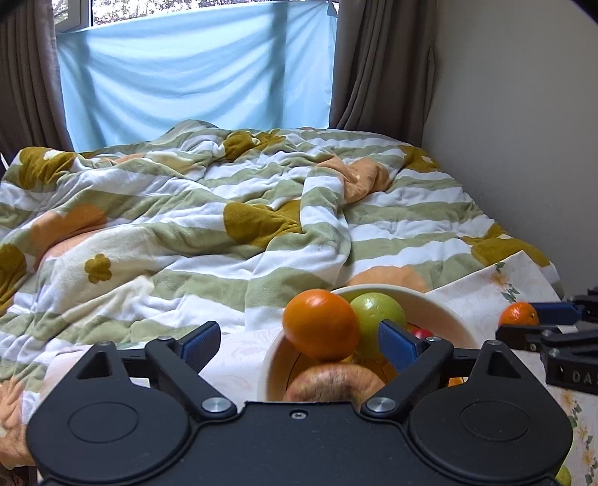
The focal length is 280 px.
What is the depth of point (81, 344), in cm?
37.7
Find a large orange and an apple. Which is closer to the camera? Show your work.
Large orange: pixel (320, 324), depth ≈ 17.1 cm
Apple: pixel (331, 382), depth ≈ 14.9 cm
Compare the depths: 14.9 < 17.1
Closer to the camera: apple
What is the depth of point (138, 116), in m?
1.00
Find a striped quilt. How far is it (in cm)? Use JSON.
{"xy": [129, 245], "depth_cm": 50.1}
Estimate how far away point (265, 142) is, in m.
0.92
